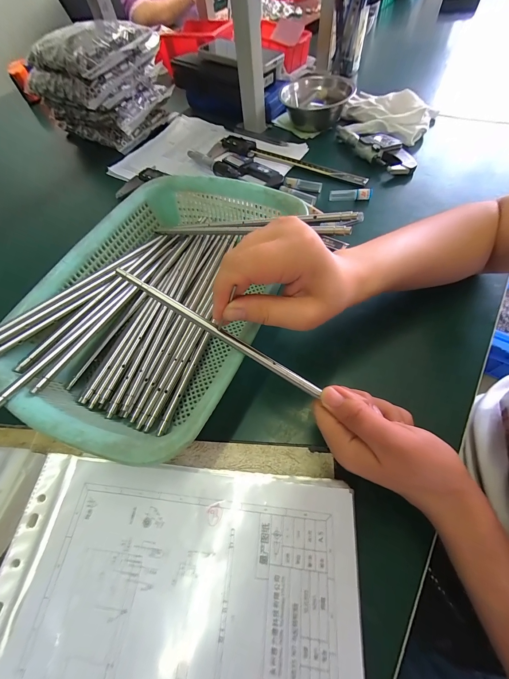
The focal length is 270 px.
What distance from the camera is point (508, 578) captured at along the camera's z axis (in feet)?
0.496

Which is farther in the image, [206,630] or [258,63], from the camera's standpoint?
[258,63]

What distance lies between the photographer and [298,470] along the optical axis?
0.229 metres

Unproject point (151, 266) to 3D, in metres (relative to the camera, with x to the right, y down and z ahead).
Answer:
(-0.125, -0.088, 0.329)

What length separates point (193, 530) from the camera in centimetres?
19.0

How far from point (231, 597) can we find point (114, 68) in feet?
2.249

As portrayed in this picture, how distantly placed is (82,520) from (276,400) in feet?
0.581

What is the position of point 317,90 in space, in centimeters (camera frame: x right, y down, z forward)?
(11.4, -45.0, 49.2)

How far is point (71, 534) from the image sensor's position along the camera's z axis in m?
0.196

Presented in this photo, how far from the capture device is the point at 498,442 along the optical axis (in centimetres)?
26.0

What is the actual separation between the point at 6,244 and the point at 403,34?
1.354 meters

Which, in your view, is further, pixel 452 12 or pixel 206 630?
pixel 452 12

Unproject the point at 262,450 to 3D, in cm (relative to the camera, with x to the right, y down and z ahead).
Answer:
(0.7, 9.8, 23.9)

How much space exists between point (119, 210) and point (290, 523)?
0.355 meters

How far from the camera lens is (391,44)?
90.2 cm

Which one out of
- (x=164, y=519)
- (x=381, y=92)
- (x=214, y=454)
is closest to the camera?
(x=164, y=519)

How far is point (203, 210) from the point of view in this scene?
0.352 m

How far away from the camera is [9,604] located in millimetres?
177

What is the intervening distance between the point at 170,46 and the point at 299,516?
2.894 feet

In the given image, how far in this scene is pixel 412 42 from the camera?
0.946m

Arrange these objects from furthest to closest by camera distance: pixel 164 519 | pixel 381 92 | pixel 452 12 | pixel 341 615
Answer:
pixel 381 92, pixel 452 12, pixel 164 519, pixel 341 615

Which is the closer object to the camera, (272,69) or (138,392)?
(138,392)

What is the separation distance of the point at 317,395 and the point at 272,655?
0.152 m
